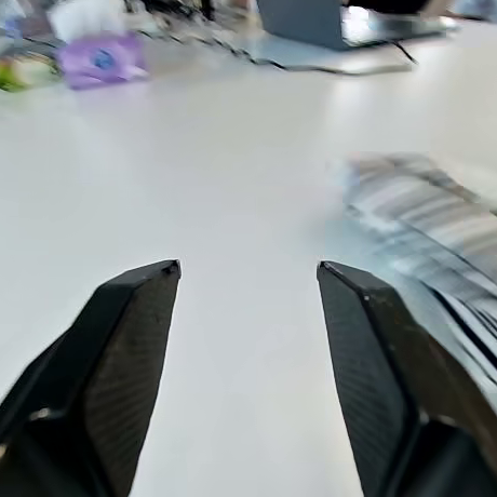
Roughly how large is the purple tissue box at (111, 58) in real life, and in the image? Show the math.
Real span ~ 12.5 cm
Opposite edges: (60, 67), (142, 53)
Span in the image = sqrt((142 - 60)**2 + (67 - 53)**2) = 83 px
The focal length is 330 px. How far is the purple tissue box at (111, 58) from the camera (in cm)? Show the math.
Depth = focal length * real span / span in the image = 330 * 12.5 / 83 = 49.7 cm
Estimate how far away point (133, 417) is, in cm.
6.9
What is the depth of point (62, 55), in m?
0.489
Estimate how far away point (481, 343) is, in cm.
13.6
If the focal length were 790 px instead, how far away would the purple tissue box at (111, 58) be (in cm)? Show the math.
Depth = focal length * real span / span in the image = 790 * 12.5 / 83 = 119.0 cm
